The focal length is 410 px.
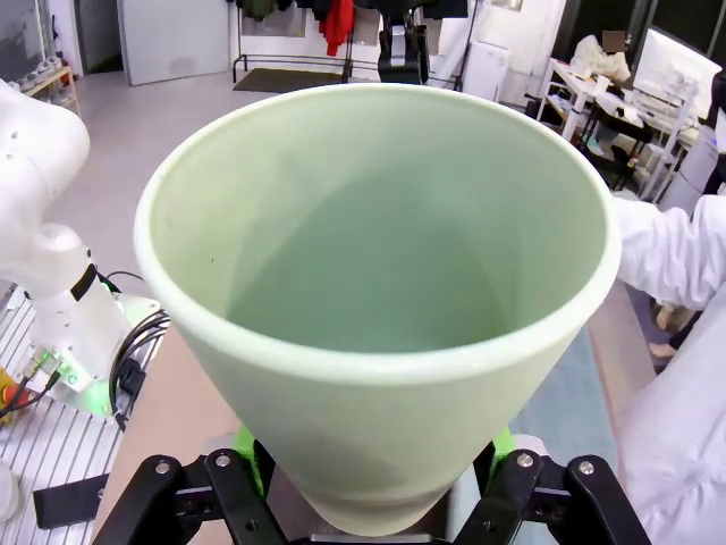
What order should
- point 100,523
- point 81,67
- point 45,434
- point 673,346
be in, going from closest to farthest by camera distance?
point 100,523 → point 45,434 → point 673,346 → point 81,67

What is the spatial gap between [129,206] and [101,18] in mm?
3540

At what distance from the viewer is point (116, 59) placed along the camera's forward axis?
3821 mm

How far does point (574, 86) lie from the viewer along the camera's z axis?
2.21 m

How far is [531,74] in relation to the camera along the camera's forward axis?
3.37 meters

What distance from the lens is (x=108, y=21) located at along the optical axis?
11.475ft

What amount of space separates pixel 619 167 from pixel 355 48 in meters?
2.48

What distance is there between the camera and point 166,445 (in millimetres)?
387

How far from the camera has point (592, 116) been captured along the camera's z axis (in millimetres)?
2127

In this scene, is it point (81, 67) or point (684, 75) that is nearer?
point (684, 75)

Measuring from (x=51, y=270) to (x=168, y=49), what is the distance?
382.6 cm

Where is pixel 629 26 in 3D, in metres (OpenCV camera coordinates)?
(2.548, -2.480, 2.798)

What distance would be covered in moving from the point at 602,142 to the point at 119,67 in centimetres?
491.8

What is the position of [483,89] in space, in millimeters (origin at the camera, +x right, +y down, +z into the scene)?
(1094, -1787, 3374)

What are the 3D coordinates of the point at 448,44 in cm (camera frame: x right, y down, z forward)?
(76.3, -216.8, 324.0)

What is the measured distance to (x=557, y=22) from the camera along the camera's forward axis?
2.95 m

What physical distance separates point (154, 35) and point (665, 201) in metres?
4.44

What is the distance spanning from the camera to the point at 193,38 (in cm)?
314.8

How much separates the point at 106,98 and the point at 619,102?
13.889 feet

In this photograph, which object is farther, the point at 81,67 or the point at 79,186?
the point at 81,67

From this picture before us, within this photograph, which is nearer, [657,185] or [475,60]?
[657,185]

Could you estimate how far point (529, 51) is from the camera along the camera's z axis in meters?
3.21

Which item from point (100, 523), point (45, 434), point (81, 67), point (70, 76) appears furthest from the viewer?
point (81, 67)
